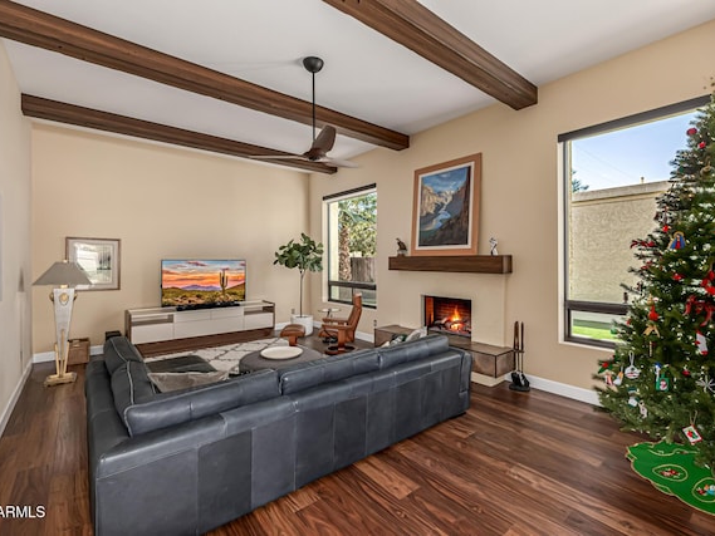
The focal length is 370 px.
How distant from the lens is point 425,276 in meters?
5.24

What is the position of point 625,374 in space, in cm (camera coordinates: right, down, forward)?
(182, 72, 248)

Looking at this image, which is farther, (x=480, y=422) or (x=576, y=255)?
(x=576, y=255)

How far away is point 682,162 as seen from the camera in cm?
249

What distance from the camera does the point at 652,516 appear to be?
6.74ft

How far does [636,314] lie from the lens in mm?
2545

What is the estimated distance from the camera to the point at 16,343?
12.4ft

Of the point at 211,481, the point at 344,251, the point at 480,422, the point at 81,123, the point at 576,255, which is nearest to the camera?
the point at 211,481

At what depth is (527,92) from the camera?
3832mm

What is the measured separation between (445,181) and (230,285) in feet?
13.3

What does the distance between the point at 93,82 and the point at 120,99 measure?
0.40 metres

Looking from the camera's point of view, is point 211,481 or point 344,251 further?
point 344,251

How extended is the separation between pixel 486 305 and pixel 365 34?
320cm

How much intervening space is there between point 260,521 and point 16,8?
12.7 feet

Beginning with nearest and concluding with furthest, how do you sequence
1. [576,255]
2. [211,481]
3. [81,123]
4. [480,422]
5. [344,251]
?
[211,481] < [480,422] < [576,255] < [81,123] < [344,251]

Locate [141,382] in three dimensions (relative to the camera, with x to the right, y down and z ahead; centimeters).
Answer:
(-124, 66, 211)

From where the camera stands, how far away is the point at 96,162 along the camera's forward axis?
17.8 ft

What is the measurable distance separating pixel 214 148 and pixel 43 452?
431cm

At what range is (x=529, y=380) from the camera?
13.4ft

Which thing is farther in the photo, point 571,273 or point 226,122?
point 226,122

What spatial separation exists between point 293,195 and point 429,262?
373 cm

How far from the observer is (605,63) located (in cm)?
350

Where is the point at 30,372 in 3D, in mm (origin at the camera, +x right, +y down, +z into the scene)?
(-4088, 1304, 4579)
